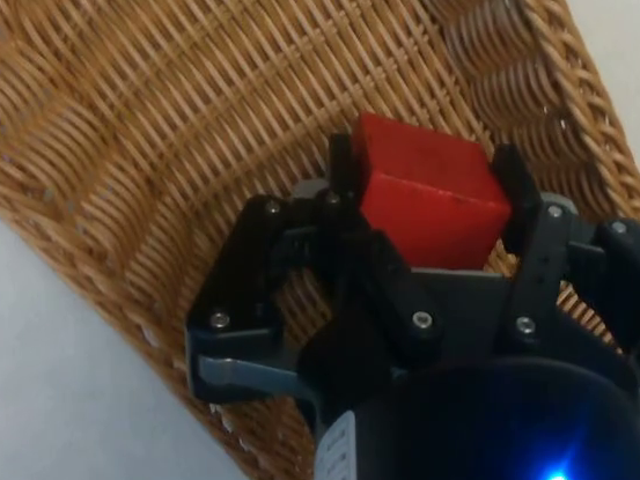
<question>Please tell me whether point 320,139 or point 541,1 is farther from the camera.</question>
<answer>point 320,139</answer>
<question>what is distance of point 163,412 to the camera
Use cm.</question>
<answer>34.0 centimetres</answer>
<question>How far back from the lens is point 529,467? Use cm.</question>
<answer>10.3 centimetres</answer>
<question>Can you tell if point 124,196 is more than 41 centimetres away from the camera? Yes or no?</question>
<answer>no</answer>
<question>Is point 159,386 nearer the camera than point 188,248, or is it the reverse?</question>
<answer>point 188,248</answer>
